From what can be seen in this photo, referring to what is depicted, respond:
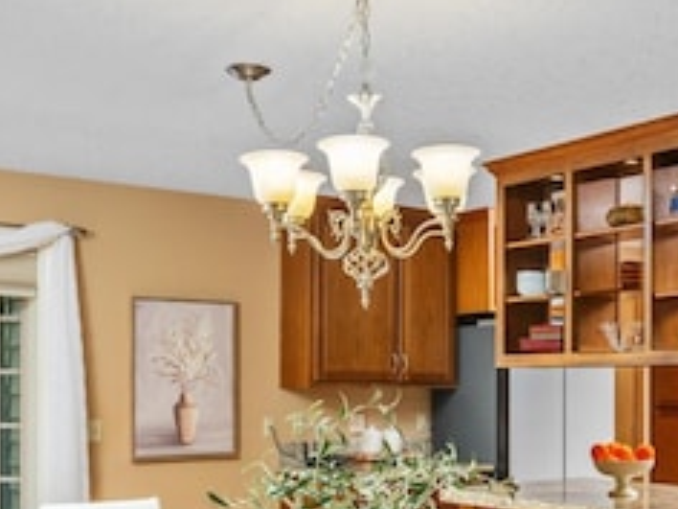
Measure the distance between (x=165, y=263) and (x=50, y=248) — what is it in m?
0.59

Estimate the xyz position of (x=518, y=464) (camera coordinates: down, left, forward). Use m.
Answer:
(1.09, -0.93, 5.66)

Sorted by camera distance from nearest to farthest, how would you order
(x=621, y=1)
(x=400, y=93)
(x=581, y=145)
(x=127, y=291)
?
(x=621, y=1) → (x=400, y=93) → (x=581, y=145) → (x=127, y=291)

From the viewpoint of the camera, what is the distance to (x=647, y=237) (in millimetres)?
4243

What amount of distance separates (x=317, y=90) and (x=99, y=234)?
193 cm

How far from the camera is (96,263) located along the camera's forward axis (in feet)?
17.5

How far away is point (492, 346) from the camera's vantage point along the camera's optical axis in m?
5.94

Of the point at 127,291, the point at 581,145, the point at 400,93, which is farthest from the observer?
the point at 127,291

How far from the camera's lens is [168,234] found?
557 centimetres

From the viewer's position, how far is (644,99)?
3.88 meters

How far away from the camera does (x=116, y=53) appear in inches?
136

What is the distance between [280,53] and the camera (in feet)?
11.2

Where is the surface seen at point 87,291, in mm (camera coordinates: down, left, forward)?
(185, 1168, 5309)

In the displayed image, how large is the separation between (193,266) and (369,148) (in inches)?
120

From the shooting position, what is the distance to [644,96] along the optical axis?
151 inches

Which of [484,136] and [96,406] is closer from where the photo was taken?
[484,136]

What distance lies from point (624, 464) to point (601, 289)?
770mm

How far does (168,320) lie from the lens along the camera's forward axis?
18.0 ft

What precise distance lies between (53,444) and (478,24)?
292 cm

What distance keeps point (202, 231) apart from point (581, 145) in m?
2.04

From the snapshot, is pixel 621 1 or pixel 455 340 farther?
pixel 455 340

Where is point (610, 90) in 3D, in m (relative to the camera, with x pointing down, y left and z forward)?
(-0.54, -0.91, 3.78)

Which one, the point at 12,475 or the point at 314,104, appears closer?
the point at 314,104
